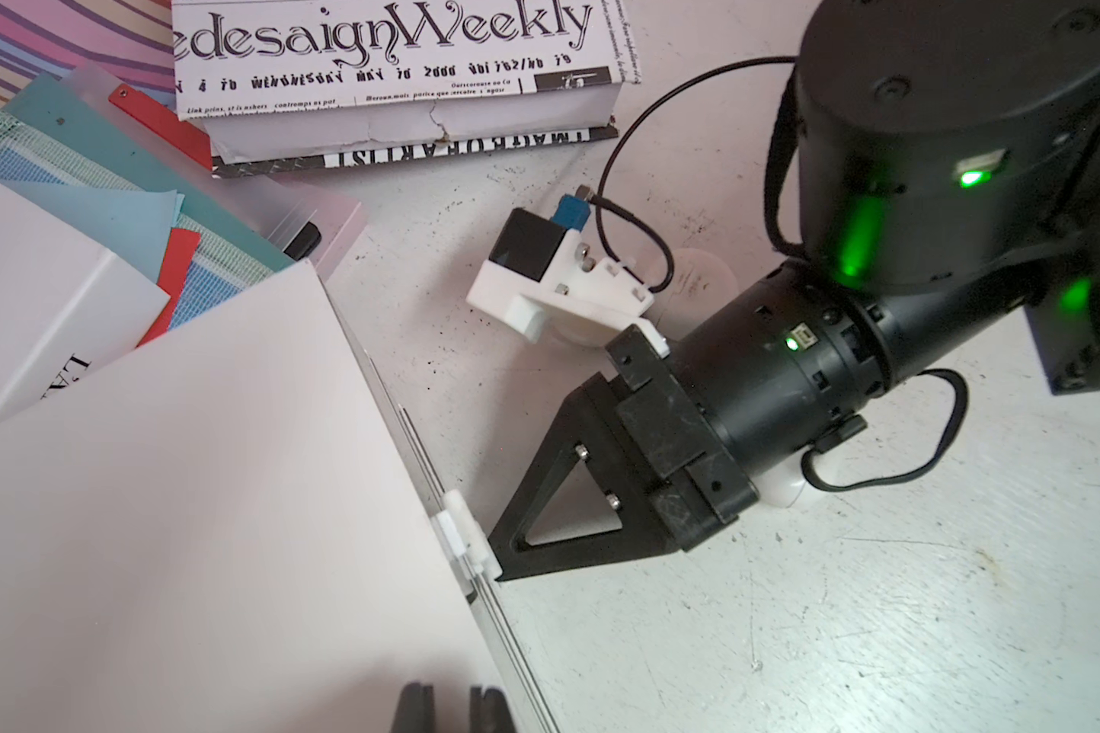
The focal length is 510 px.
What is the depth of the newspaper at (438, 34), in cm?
28.2
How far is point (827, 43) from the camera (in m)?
0.124
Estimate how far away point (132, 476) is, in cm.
12.3
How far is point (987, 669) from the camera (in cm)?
21.8
